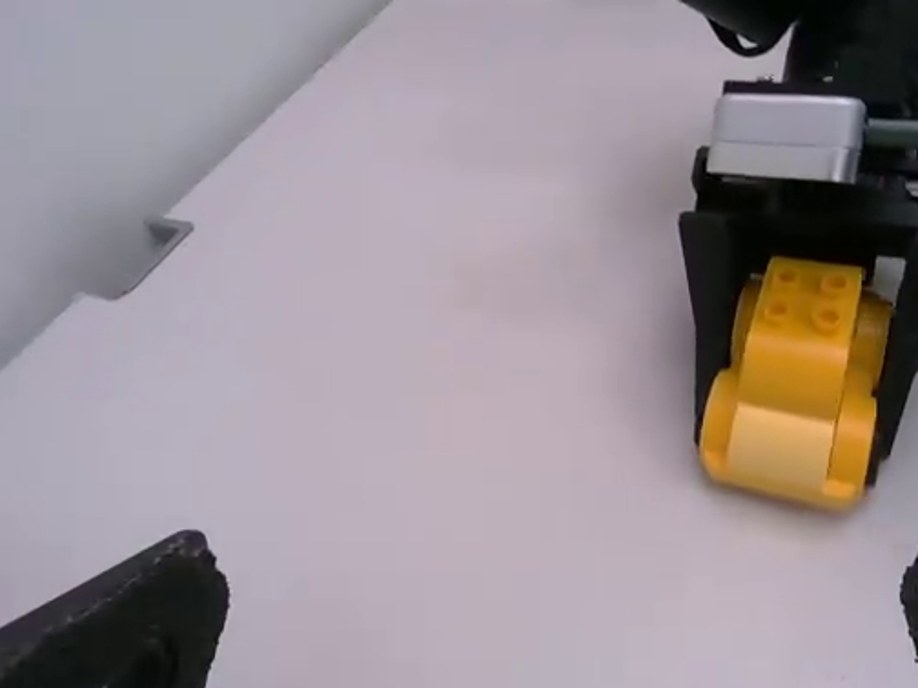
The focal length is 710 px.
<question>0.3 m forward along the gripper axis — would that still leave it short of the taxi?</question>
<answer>Nope.</answer>
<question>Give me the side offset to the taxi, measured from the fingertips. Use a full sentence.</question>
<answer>Seen from the wrist camera, the taxi is offset from the fingertips by 0.078 m right.</answer>
